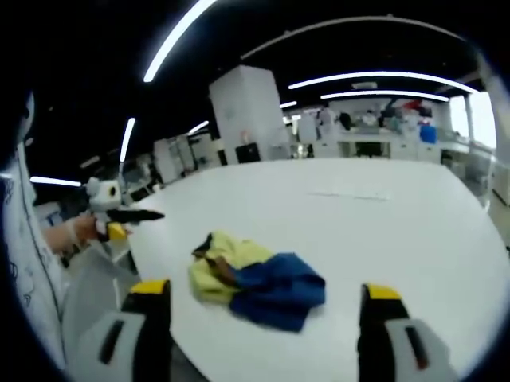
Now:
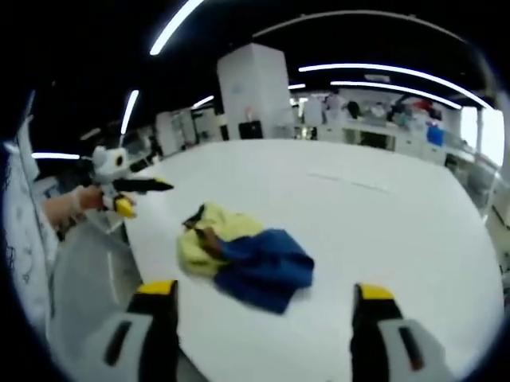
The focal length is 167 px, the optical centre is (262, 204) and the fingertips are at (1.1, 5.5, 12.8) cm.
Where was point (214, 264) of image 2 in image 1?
[228, 291]
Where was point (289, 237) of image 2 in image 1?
[300, 259]
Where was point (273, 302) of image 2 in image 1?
[289, 322]
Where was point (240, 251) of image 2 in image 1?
[252, 277]
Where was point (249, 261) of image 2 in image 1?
[261, 286]
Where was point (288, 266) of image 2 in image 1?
[301, 287]
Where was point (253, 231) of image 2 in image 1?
[263, 257]
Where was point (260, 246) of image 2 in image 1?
[272, 271]
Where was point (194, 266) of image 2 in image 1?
[207, 294]
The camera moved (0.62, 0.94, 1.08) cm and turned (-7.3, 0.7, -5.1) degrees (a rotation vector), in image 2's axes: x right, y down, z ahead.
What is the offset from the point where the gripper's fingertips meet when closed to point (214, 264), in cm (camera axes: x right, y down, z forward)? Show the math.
Same point in image 1: (228, 291)
Lens distortion: too large to triangulate
Depth ~ 24.4 cm
Right of the camera ~ -7.5 cm
Down from the camera ~ 9.4 cm
From the fingertips = (right, down, depth) - fingertips = (-7.5, 9.4, 24.4) - (1.1, 5.5, 12.8) = (-8.6, 3.9, 11.6) cm
Between the fingers? no
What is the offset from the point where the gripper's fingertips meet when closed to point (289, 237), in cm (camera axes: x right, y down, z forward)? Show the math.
Same point in image 1: (300, 259)
Lens distortion: small
Without the rotation = (300, 259) rotated by (7.3, -0.7, 5.1) degrees = (293, 239)
Shift in x = 293 - 289 = 4 px, too small to triangulate
Depth ~ 25.7 cm
Right of the camera = (x - centre x) * depth / focal length = (289 - 262) * 25.7 / 167 = 4.2 cm
Down from the camera = (y - centre y) * depth / focal length = (237 - 204) * 25.7 / 167 = 5.1 cm
From the fingertips = (right, down, depth) - fingertips = (4.2, 5.1, 25.7) - (1.1, 5.5, 12.8) = (3.1, -0.4, 12.9) cm
Between the fingers? no
